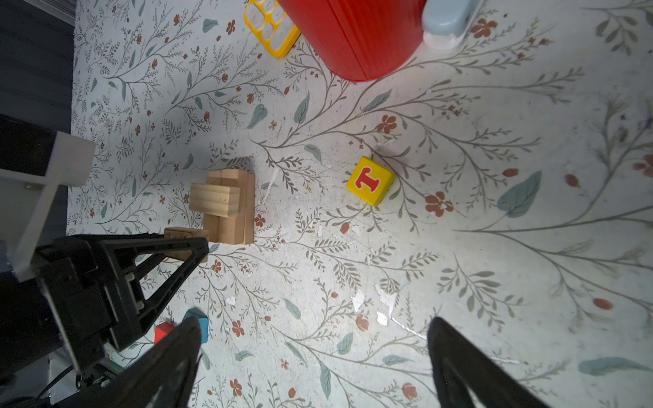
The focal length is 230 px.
Up or down, and how much, to bring the fingers in line with the yellow cube seen at (370, 180) in the wrist camera picture?
=> Up by 1.7 cm.
in the cam frame, jaws up or down toward the yellow calculator seen at (268, 21)
(1) down
(2) up
=> 2
How far is it, along the gripper's heading, from the fingertips to the yellow cube seen at (370, 180)?
(1) 23.7 cm
(2) 10.9 cm
=> 2
How much does the wrist need to advance for the fingertips to be even with the yellow calculator seen at (268, 21)?
(1) 49.1 cm
(2) 12.4 cm
(3) 24.6 cm
=> 3
